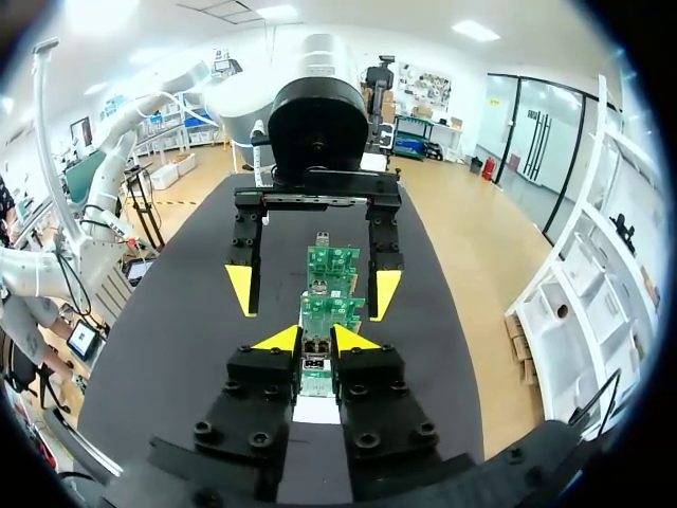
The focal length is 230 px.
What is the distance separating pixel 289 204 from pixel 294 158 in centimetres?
3.8

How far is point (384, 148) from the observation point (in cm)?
315.4

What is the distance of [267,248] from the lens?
0.49m

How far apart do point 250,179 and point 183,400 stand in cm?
73.2

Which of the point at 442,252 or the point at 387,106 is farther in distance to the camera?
the point at 387,106

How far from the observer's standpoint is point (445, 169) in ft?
10.38

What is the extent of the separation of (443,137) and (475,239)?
9.155ft

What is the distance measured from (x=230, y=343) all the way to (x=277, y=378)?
29.3cm

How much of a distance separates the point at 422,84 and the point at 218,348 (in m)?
4.40

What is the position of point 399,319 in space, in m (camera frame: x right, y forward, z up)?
(0.131, 0.362, -0.126)

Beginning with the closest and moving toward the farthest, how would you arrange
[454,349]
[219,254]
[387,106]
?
1. [454,349]
2. [219,254]
3. [387,106]

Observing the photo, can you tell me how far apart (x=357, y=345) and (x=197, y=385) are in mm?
304

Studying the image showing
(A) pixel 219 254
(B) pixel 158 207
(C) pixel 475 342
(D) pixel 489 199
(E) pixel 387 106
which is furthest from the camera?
(E) pixel 387 106

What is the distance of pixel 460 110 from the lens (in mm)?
3073

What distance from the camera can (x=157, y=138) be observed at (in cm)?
222.4

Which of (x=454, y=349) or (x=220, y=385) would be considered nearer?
(x=220, y=385)

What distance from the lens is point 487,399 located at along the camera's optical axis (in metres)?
0.74

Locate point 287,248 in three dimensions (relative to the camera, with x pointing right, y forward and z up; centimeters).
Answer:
(-8.2, 49.3, -0.3)

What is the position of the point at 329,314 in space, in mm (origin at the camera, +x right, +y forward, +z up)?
(6, 237, -74)

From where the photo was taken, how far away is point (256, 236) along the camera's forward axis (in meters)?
0.16

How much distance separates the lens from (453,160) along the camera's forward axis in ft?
11.83

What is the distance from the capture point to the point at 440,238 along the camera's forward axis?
1765 millimetres

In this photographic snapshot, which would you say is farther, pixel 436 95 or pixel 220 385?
pixel 436 95
